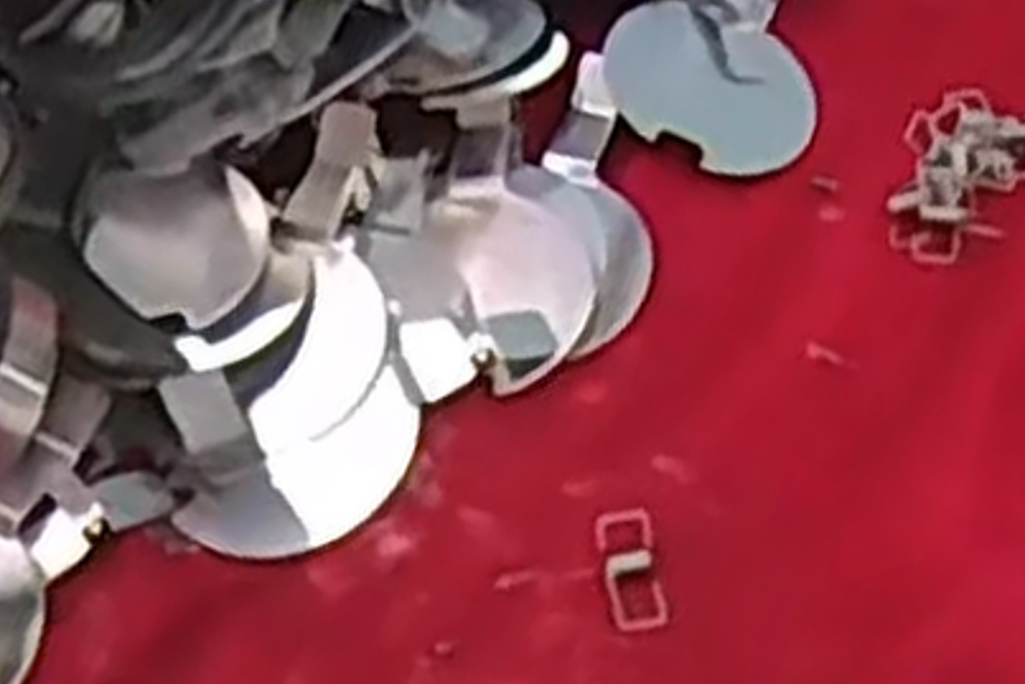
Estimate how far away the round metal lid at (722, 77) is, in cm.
48.9
